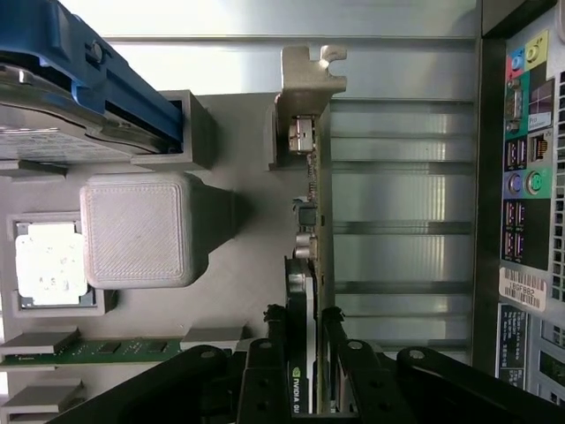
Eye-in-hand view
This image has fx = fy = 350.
farther object (point (316, 274) | point (56, 192)):
point (56, 192)
range to point (34, 226) (m):
0.210
range point (493, 166) to point (56, 192) (m):
0.276
point (387, 249) depth from viewpoint (m):
0.229
